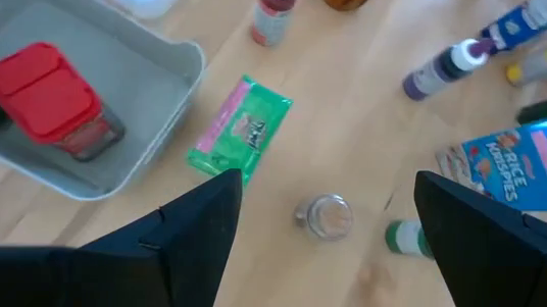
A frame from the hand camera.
To have a horizontal scan of the image reach the red-lidded jar @ (34, 83) before the green-lidded jar @ (406, 240), should it begin at the right or left edge?
a. right
b. left
b

In standard image pixel coordinates, would the check x(the green-lidded jar @ (406, 240)) > x(the red-lidded jar @ (34, 83)) pass?
a. yes
b. no
a

Cropping in from just one edge, from which edge, top or bottom, would the green-lidded jar @ (406, 240) survive longer than the red-lidded jar @ (34, 83)?
a. top
b. bottom
a

